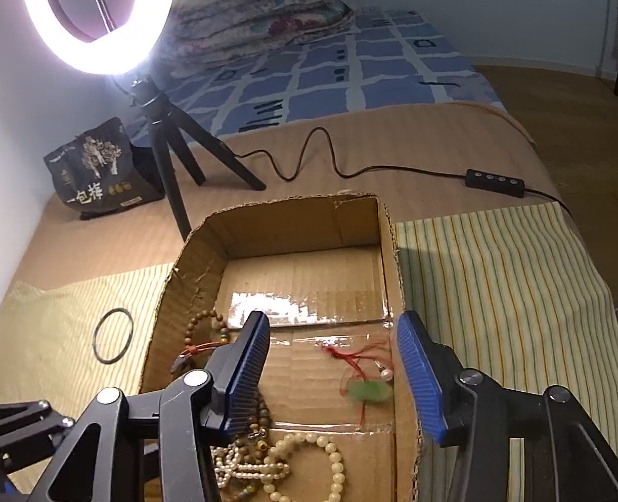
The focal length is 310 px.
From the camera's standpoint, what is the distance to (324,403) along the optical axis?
0.203 metres

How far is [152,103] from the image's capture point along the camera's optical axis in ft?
0.868

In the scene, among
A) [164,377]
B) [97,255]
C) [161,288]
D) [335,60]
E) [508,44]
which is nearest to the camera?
[164,377]

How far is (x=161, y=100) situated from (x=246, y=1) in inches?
30.82

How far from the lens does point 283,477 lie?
17.2 centimetres

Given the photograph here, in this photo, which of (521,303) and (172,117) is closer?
(521,303)

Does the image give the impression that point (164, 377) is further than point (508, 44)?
No

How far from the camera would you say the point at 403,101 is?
45.5 cm

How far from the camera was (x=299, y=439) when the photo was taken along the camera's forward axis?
18.2cm

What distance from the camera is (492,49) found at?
109.1cm

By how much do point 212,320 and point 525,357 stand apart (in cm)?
25.8

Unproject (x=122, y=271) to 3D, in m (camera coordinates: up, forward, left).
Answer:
(-0.030, 0.360, 0.248)

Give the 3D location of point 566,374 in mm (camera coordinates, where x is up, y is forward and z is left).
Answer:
(-97, 159, -189)

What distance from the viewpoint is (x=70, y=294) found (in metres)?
0.358

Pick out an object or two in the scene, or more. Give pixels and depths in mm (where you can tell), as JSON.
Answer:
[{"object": "pale bracelet", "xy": [312, 473]}, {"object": "green charm", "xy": [370, 390], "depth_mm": 199}, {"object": "dark snack bag", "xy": [100, 170], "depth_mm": 399}]

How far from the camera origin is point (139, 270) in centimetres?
34.2

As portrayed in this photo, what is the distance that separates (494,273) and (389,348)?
0.109 metres

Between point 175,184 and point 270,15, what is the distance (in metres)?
0.822
